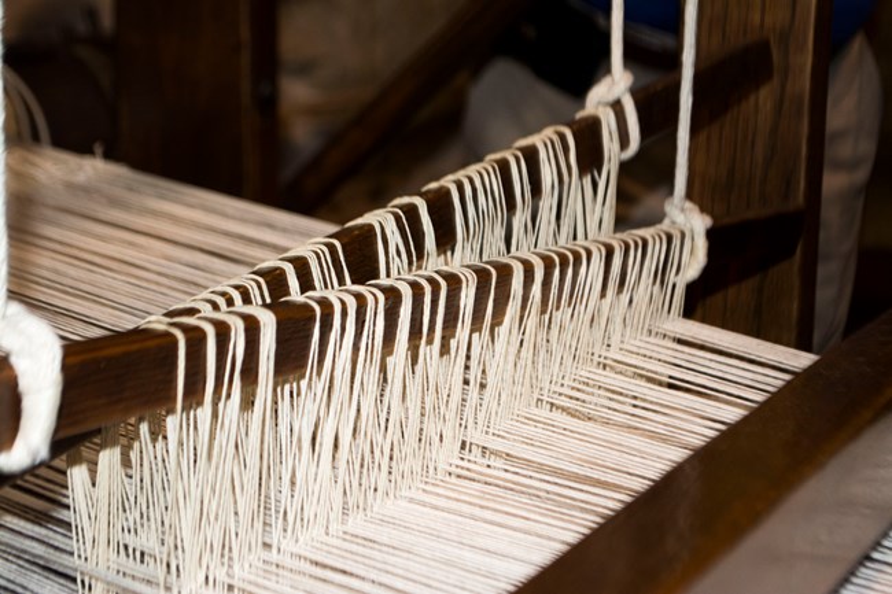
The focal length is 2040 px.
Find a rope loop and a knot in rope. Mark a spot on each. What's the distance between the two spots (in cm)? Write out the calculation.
Rope loop: pixel (611, 96), depth ≈ 149.2 cm
Knot in rope: pixel (695, 228), depth ≈ 148.8 cm
Gap across the image ≈ 11.4 cm
Depth gap = 149.2 − 148.8 = 0.4 cm
Total distance = √(gap across the image² + depth gap²) = √(11.4² + 0.4²) = 11.4 cm
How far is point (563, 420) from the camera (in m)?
1.350
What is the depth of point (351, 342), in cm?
120.0
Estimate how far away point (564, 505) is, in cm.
124.7
